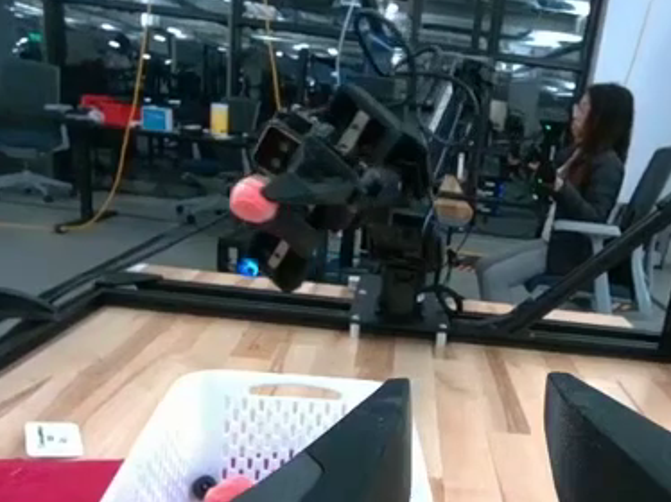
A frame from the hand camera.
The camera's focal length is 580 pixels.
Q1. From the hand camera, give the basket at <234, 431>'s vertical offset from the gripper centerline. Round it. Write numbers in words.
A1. Down by eighteen centimetres.

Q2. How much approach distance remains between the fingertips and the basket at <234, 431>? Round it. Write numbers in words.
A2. Twenty-six centimetres.

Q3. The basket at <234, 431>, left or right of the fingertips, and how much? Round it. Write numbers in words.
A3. Left by fifteen centimetres.

